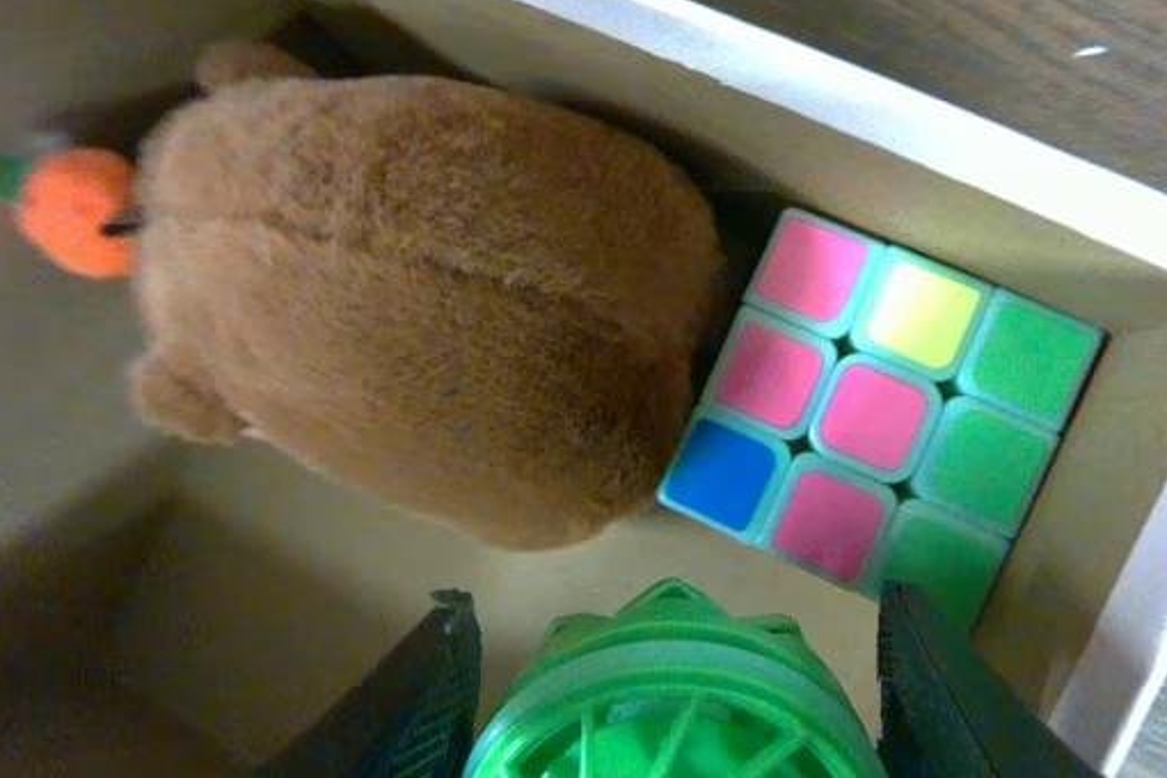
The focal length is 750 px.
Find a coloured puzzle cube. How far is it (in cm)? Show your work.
Pixel: (891, 397)
Endpoints: (723, 349), (1037, 486)
Apparent span = √((1037 − 723)² + (486 − 349)²) = 343 px
True span ≈ 5.0 cm
Distance = focal length × true span / apparent span = 750 × 5.0 / 343 = 10.9 cm
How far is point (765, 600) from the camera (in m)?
0.173
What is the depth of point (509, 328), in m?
0.094
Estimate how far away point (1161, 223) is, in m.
0.076
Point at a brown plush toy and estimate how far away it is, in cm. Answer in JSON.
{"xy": [429, 259], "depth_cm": 9.1}
